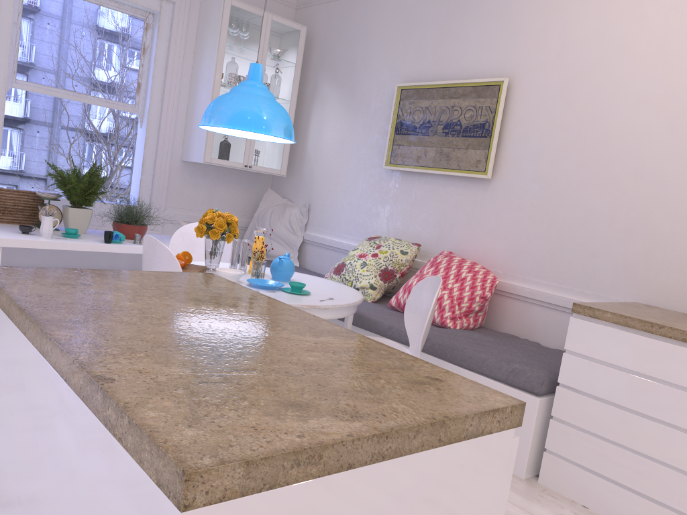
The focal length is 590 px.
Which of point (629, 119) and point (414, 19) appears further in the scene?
point (414, 19)

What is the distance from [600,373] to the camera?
8.29 ft

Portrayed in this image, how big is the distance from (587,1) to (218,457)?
3.54m

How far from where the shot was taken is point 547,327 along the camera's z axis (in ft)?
11.4

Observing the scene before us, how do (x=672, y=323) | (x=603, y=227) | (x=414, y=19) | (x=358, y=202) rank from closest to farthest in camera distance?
1. (x=672, y=323)
2. (x=603, y=227)
3. (x=414, y=19)
4. (x=358, y=202)

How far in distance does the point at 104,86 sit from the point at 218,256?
90.0 inches

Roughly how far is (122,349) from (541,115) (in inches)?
125

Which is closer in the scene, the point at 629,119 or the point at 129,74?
the point at 629,119

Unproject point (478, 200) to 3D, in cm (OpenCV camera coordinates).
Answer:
(88, -37, 388)

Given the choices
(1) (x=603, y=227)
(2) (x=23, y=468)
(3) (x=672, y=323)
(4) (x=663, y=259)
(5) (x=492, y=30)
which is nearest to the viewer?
(2) (x=23, y=468)

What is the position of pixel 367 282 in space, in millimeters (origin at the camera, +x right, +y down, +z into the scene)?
(158, 166, 3936)

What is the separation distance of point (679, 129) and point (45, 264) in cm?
429

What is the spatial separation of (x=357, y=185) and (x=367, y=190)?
13cm

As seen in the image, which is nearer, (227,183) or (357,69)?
(357,69)

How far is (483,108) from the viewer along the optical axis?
3.81 metres

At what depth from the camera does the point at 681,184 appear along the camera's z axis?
2964mm

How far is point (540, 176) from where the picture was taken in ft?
11.7

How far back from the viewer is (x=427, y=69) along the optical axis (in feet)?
14.0

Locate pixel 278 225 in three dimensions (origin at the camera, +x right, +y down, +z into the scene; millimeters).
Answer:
(-579, -282, 5270)

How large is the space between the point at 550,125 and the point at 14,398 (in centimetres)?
318

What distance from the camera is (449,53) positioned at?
4121 mm

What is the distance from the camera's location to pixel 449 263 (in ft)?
12.1

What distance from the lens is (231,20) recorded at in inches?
185
